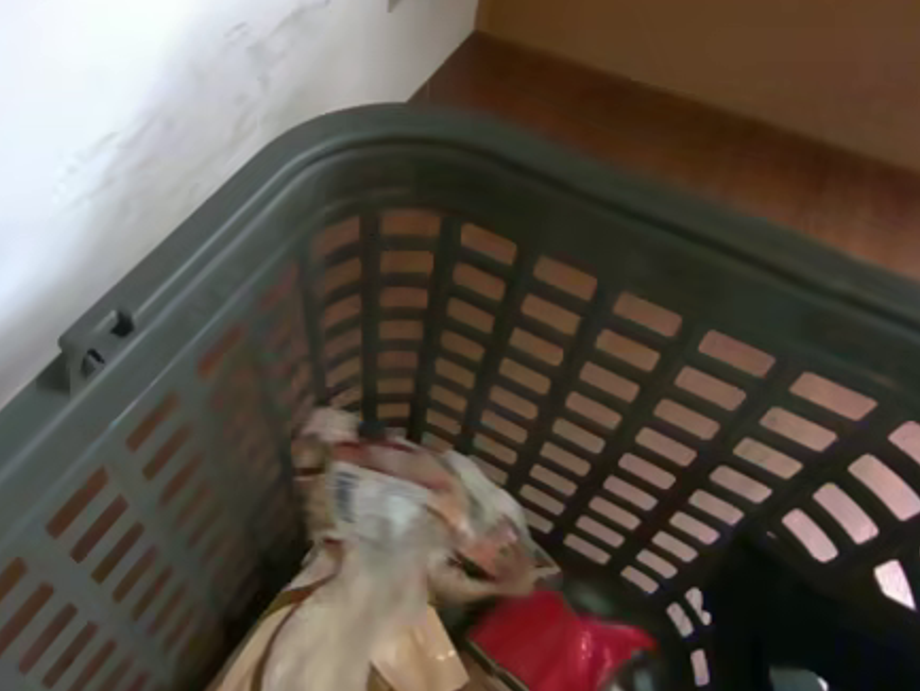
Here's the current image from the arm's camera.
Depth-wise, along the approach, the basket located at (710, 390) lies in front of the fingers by 0.166 meters.
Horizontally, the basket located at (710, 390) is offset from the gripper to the right.
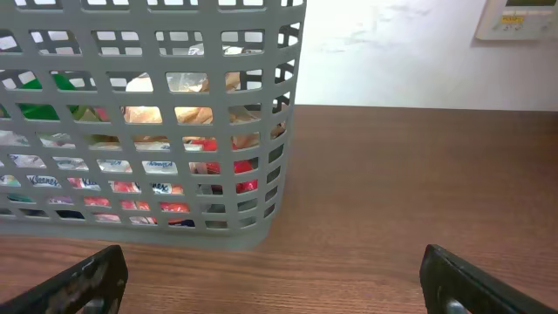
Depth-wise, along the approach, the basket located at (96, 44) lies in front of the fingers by 0.098 meters.
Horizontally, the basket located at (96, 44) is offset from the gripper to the left.
